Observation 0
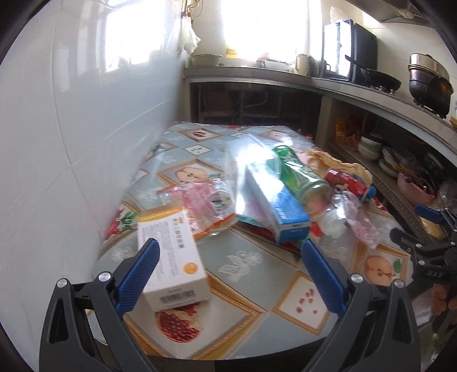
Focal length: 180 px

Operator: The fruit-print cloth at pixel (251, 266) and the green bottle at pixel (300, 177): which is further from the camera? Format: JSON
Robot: {"value": "green bottle"}
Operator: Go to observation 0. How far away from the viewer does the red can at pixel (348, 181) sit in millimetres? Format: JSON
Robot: {"value_mm": 266}
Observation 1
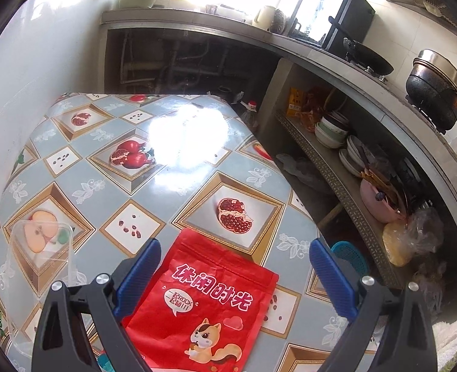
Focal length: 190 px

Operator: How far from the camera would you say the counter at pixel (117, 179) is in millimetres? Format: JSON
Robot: {"value_mm": 256}
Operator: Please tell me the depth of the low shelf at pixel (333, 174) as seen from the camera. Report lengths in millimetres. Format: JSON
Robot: {"value_mm": 682}
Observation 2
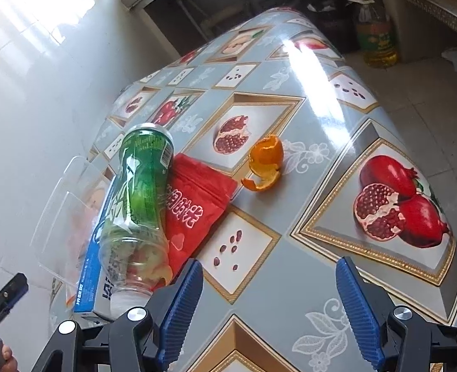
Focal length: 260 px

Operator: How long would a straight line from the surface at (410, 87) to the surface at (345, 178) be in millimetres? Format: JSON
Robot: {"value_mm": 867}
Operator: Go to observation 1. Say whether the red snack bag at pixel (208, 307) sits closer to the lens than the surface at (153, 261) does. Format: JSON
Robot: {"value": false}
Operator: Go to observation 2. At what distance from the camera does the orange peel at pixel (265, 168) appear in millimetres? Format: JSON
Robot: {"value_mm": 218}
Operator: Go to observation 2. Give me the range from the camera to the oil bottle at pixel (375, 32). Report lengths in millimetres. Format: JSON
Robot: {"value_mm": 734}
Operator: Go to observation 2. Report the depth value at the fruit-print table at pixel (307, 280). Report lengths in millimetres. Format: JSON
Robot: {"value_mm": 158}
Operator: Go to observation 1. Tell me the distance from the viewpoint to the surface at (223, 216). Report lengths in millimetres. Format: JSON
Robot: {"value_mm": 269}
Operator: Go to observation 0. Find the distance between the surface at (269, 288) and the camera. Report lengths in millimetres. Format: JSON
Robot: {"value_mm": 184}
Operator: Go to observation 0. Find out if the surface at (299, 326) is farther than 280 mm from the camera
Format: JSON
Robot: {"value": false}
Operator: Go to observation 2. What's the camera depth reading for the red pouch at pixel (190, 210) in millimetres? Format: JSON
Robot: {"value_mm": 258}
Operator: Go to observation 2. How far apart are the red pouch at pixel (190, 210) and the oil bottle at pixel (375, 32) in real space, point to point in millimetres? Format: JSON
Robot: {"value_mm": 970}
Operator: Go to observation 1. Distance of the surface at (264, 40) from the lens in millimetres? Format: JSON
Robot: {"value_mm": 817}
